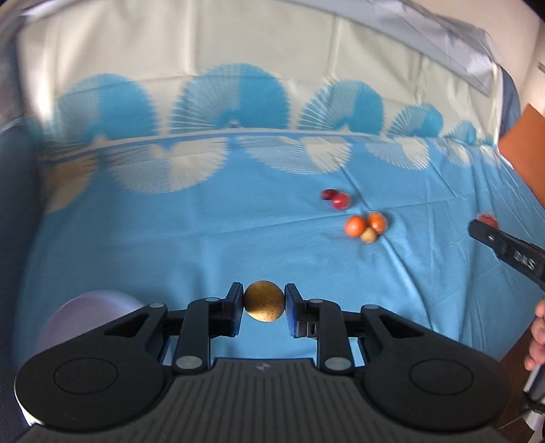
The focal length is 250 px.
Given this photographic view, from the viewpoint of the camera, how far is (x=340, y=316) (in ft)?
0.289

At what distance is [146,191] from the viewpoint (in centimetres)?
43.2

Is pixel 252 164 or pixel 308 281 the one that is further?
pixel 252 164

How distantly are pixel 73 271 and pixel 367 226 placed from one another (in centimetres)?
49.6

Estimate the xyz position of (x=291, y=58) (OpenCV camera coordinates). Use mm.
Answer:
(56, -365, 461)

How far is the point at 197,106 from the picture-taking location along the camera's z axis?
47.4cm

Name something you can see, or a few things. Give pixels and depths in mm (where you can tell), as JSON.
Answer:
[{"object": "pale lilac bowl", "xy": [88, 316], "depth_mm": 265}, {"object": "red fruit", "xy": [487, 219]}, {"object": "round brown-gold fruit", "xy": [264, 300], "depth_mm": 131}, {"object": "small tan fruit", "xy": [368, 235], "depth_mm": 402}]

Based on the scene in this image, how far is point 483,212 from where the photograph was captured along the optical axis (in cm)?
49.4

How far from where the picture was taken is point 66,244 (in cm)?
33.7

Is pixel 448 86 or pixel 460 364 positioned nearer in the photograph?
pixel 460 364

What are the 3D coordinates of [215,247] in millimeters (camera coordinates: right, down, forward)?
(-76, 31, 375)

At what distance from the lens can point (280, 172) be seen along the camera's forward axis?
0.495m

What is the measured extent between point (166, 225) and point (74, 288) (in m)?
0.185

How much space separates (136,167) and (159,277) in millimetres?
261

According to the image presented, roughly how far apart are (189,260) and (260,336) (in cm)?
14.9

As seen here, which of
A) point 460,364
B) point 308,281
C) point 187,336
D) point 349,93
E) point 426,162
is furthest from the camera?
point 426,162

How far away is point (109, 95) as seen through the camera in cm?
38.8

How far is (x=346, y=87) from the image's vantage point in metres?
0.532
